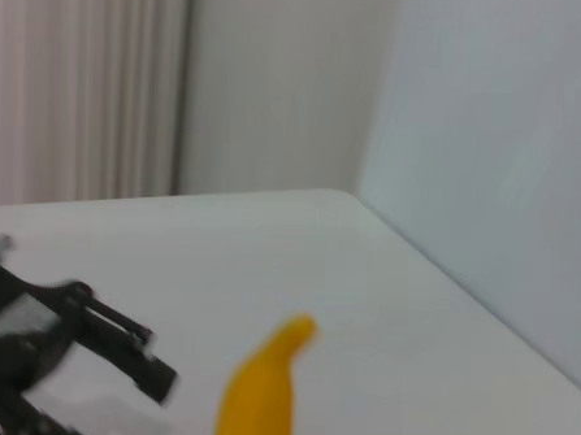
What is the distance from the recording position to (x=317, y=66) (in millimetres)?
991

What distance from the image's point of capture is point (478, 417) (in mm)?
507

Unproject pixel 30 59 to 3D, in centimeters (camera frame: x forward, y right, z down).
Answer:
(138.0, -46.3, -28.3)

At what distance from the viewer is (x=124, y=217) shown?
2.274ft

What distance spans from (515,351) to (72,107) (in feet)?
3.55

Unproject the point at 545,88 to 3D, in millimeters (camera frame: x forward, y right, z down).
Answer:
(565, 179, -91)

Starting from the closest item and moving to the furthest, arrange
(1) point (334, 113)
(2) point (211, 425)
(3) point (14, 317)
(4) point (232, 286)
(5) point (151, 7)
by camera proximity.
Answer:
1. (3) point (14, 317)
2. (2) point (211, 425)
3. (4) point (232, 286)
4. (1) point (334, 113)
5. (5) point (151, 7)

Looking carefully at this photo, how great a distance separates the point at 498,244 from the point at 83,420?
33.8 cm

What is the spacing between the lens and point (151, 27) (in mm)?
1425

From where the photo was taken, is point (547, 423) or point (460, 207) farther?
point (460, 207)

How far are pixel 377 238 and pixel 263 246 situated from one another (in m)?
0.11

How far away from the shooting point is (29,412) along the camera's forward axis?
0.33 meters

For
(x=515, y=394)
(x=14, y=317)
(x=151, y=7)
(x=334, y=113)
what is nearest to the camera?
(x=14, y=317)

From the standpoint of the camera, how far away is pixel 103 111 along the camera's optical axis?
147.8 cm

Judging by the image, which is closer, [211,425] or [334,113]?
[211,425]

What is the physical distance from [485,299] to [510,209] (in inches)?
3.06

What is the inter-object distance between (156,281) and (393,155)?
268 millimetres

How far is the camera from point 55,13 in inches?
53.08

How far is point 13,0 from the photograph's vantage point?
1.32 m

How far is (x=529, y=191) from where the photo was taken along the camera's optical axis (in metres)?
0.58

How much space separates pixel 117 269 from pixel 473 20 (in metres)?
0.34

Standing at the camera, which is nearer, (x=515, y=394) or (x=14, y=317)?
(x=14, y=317)

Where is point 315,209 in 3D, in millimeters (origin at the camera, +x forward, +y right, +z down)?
(759, 24, -8)
